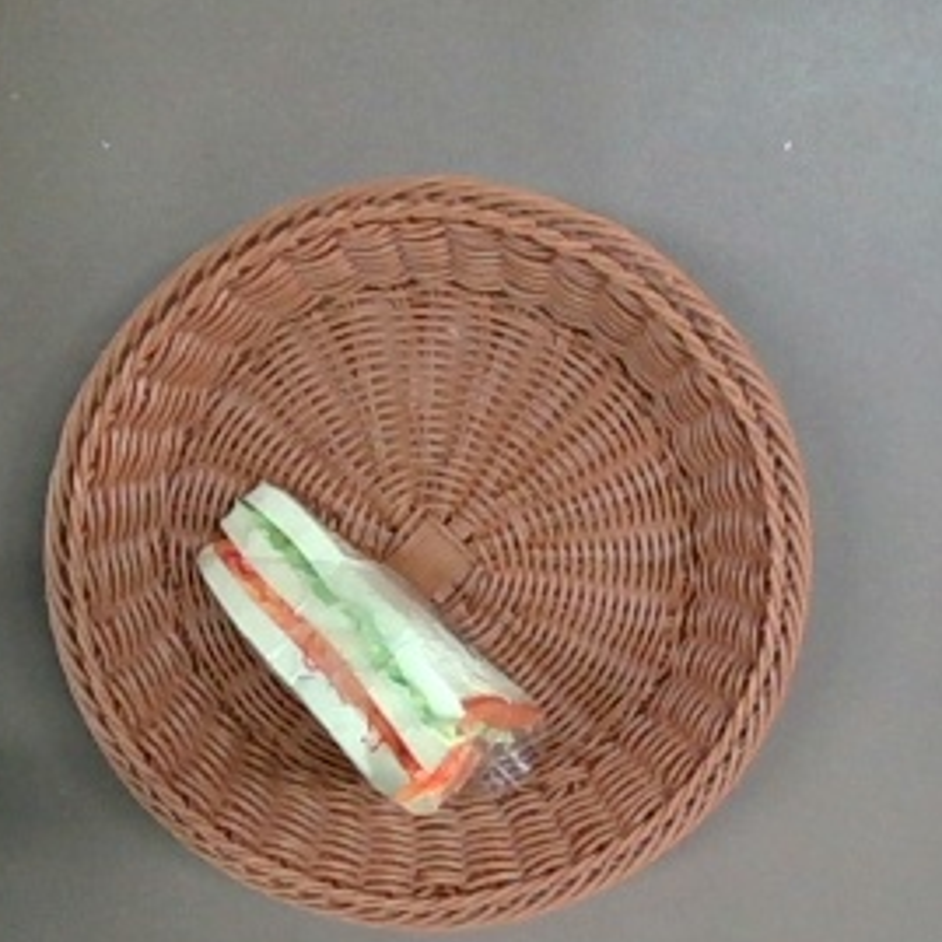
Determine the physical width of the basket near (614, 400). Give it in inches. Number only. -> 11.6
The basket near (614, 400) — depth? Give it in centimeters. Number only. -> 54.4
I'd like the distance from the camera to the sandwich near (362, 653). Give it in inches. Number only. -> 19.6
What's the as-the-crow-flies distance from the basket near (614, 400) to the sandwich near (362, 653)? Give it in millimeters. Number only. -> 147
